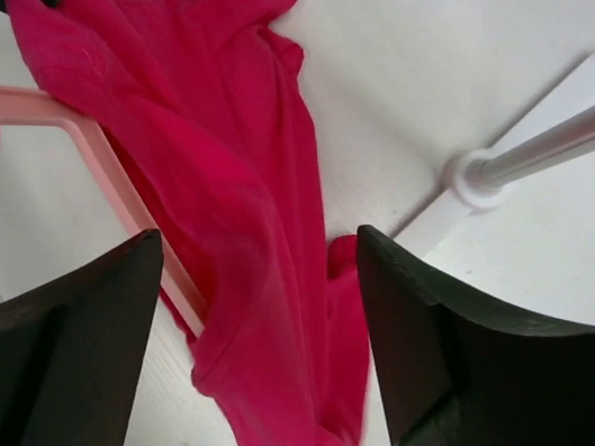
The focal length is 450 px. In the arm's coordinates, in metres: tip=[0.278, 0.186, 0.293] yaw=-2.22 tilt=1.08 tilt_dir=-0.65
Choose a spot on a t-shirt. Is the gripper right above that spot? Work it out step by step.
T-shirt: at (216, 143)
Going straight down, the gripper lands at: (267, 260)
Offset right in the image ≈ -0.028 m
Offset up in the image ≈ 0.064 m
Image right, in the arm's axes = (cos(yaw), sin(yaw)) = (cos(-2.22), sin(-2.22)) = (-0.605, -0.797)
Image up, in the arm's axes = (-sin(yaw), cos(yaw)) = (0.797, -0.605)
Move = offset right × image right + offset up × image up = -0.028 × (-0.605, -0.797) + 0.064 × (0.797, -0.605) = (0.068, -0.016) m
New position = tip + move = (0.278, 0.186) + (0.068, -0.016) = (0.346, 0.170) m
Length of the move = √(0.068² + (-0.016)²) = 0.070 m
Lined up (within 0.02 m)? 0.070 ≥ 0.02, so no
